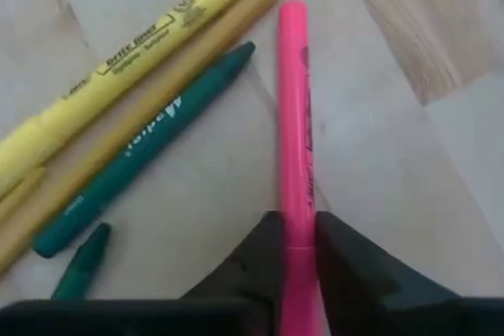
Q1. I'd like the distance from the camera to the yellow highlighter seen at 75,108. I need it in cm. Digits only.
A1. 9.8

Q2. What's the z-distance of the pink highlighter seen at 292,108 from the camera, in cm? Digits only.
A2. 10.3

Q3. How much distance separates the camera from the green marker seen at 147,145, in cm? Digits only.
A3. 10.0

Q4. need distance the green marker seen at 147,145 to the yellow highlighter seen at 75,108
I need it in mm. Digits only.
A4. 22

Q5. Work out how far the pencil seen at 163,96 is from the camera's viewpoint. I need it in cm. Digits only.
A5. 10.3

